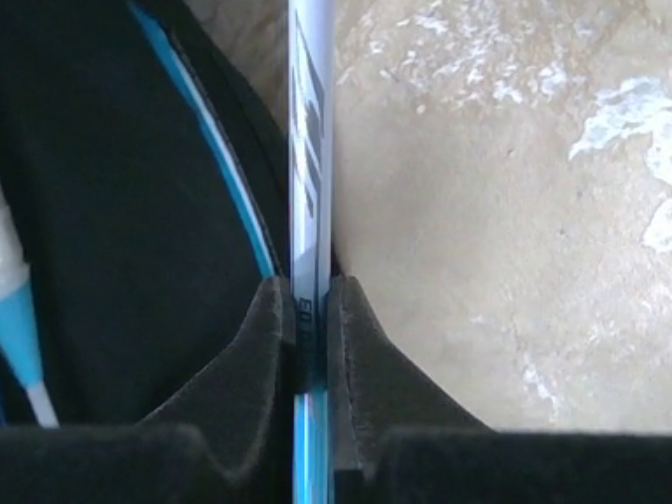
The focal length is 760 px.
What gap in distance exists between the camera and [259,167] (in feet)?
0.873

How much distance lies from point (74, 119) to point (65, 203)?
0.126 ft

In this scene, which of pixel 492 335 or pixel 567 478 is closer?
pixel 567 478

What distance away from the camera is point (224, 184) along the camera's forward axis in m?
0.273

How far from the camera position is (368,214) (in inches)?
10.66

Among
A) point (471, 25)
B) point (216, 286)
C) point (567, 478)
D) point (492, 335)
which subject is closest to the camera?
point (567, 478)

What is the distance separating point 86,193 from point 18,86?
0.153 ft

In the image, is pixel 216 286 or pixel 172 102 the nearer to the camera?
pixel 172 102

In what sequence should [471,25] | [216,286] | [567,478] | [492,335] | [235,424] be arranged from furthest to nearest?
[216,286] → [492,335] → [471,25] → [235,424] → [567,478]

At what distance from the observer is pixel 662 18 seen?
20.7 cm

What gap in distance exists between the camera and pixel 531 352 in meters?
0.271

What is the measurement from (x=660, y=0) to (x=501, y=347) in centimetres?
12.7

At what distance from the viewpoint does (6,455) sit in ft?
0.111

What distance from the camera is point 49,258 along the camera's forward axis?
12.13 inches

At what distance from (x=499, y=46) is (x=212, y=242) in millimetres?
129

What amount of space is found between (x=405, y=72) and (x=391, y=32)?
0.013 metres

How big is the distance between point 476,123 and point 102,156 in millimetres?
136

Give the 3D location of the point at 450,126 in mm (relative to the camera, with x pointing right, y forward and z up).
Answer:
(37, 245, 41)

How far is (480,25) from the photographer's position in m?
0.227

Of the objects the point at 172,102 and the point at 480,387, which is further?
the point at 480,387

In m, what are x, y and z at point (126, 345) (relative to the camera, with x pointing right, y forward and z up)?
(-0.090, 0.327, -0.040)

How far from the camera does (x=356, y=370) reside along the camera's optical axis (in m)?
0.097

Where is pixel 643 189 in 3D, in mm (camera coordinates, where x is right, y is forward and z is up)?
(93, 230, 19)
